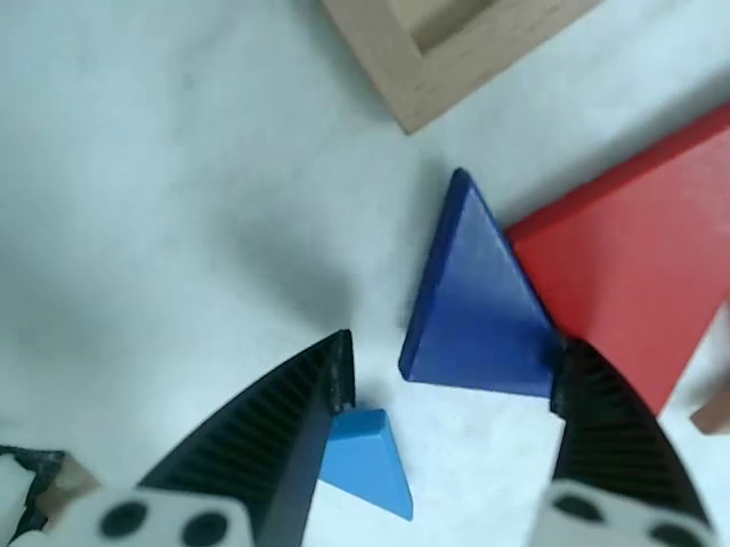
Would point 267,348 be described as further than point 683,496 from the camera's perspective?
Yes

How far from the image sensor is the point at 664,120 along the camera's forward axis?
0.337ft

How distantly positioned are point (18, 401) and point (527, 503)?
135 mm

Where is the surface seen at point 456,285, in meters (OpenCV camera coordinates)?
(0.016, 0.002, 0.105)

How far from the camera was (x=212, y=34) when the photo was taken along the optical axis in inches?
3.76

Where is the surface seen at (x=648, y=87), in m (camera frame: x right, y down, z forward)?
(0.053, -0.036, 0.100)

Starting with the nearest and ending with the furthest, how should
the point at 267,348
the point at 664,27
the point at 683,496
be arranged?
the point at 683,496
the point at 664,27
the point at 267,348

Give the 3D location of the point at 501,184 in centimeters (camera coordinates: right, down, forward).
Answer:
(2.6, -1.9, 10.7)

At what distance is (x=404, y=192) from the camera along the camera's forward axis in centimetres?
10.8

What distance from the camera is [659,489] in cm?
7.4

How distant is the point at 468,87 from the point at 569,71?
0.025 m

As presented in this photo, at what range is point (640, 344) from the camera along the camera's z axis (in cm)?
11.3

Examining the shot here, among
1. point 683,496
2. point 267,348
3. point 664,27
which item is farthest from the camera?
point 267,348

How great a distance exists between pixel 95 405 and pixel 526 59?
0.126m

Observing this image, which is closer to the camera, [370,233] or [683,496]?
[683,496]

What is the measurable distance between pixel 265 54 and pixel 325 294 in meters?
0.051

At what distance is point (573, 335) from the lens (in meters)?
0.112

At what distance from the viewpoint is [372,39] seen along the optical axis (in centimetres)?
8.6

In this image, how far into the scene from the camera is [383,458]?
0.407 feet

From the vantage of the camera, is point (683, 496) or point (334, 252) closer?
point (683, 496)

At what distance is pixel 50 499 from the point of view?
0.466ft

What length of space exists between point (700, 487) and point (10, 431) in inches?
7.22

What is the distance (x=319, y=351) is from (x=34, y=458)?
85 millimetres
